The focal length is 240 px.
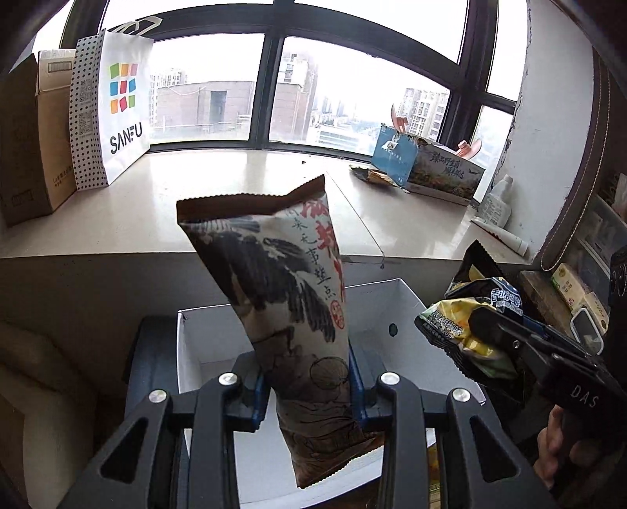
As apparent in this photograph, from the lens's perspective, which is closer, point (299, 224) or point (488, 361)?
point (299, 224)

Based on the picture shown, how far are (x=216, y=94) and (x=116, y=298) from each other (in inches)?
26.05

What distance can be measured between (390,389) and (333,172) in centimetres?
61.6

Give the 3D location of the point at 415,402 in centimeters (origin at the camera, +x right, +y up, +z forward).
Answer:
(3.4, -4.2, 6.4)

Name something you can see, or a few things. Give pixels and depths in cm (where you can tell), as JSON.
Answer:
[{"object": "open white box", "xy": [406, 301], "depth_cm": 31.3}, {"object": "SANFU paper bag", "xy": [112, 106]}, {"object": "cardboard box", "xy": [31, 132]}]

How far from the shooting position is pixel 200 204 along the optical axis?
6.4cm

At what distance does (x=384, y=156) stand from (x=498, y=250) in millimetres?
452

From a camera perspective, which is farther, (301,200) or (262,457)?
(262,457)

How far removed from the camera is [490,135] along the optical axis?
23.16 inches

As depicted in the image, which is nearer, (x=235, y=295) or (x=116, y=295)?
(x=235, y=295)

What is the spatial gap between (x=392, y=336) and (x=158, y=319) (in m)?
0.375

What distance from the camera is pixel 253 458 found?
0.214 meters

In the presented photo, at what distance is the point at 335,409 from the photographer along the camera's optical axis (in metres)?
0.088

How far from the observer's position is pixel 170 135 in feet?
2.020

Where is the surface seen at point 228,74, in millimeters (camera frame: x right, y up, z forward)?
(-249, 610, 528)

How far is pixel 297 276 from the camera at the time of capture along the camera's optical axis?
75 millimetres

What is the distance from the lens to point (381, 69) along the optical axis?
58.1 centimetres

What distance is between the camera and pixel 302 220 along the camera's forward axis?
0.078 m
